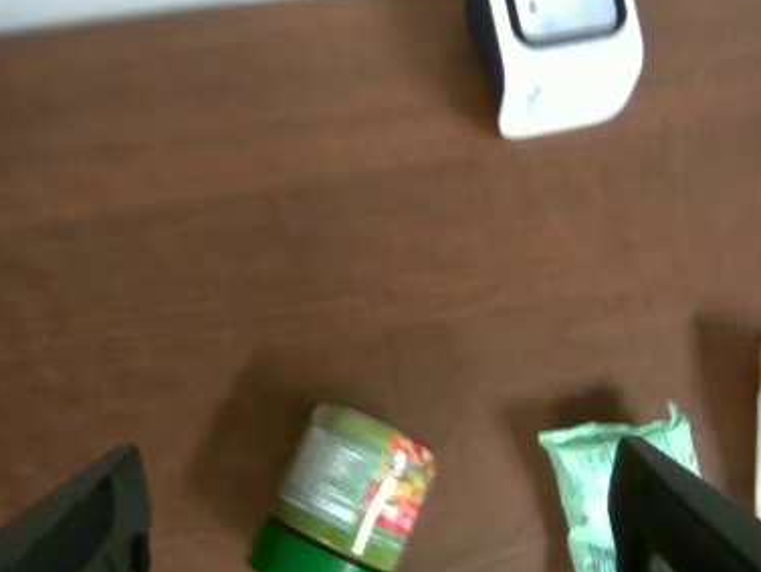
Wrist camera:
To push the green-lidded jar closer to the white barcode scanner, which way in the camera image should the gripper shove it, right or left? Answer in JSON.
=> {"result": "right"}
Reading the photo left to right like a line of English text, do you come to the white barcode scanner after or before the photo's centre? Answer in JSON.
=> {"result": "after"}
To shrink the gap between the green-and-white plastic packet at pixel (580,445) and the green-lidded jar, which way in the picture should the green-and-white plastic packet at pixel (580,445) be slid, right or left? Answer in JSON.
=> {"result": "left"}
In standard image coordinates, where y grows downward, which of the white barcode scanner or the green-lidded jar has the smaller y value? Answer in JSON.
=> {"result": "the white barcode scanner"}
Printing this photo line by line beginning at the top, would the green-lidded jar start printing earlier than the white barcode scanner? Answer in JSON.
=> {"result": "no"}
